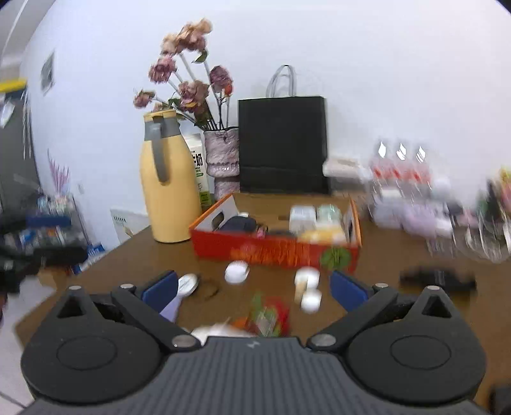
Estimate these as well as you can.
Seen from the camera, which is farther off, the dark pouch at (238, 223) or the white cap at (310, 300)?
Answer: The dark pouch
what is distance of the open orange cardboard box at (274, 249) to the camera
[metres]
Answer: 0.413 m
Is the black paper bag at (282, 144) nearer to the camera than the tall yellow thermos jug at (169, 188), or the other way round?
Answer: The tall yellow thermos jug
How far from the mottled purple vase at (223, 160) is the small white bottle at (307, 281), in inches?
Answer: 18.5 in
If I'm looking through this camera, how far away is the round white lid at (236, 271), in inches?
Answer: 16.4 in
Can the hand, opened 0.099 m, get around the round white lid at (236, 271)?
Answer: Yes
